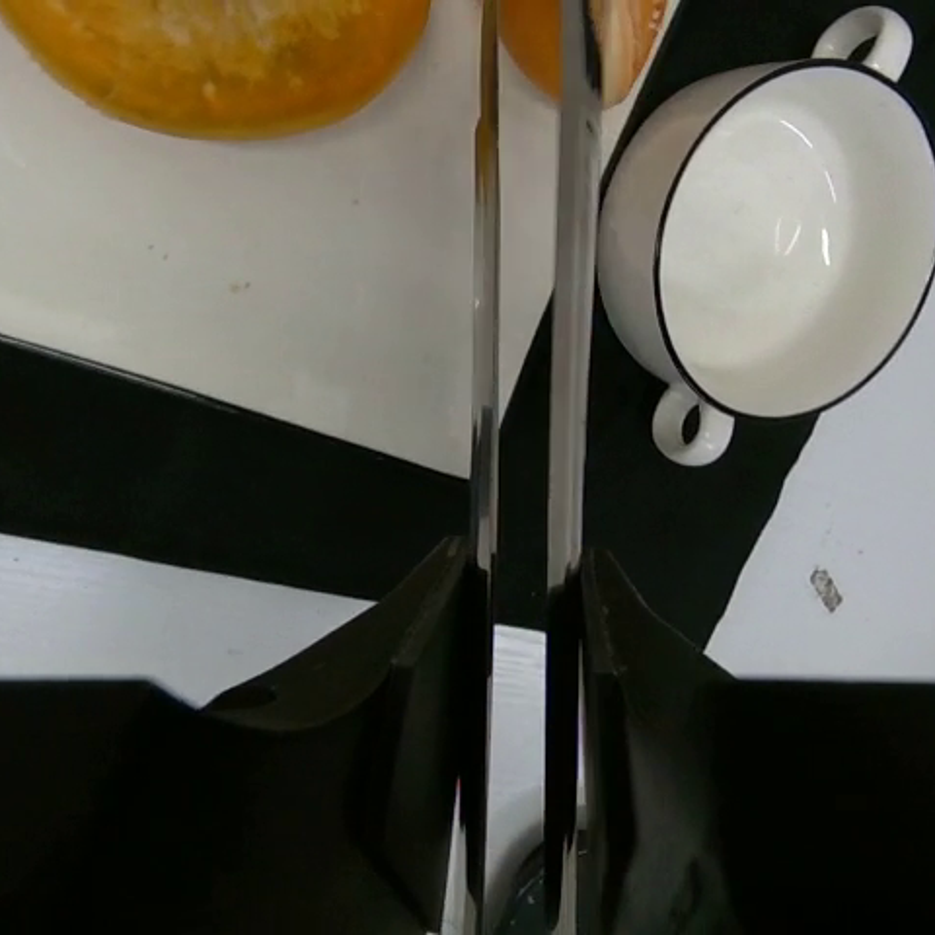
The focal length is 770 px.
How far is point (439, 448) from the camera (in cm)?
24.5
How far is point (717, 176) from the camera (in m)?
0.26
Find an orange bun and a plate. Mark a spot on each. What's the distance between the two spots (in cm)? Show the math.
Orange bun: at (224, 49), depth: about 16.8 cm
Plate: at (224, 273), depth: about 21.1 cm
Difference in the image plane: about 4.3 cm
Depth difference = 21.1 - 16.8 = 4.3 cm
Straight-line distance = sqrt(difference in the image plane^2 + depth difference^2) = sqrt(4.3^2 + 4.3^2) = 6.1 cm
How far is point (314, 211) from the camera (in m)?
0.21
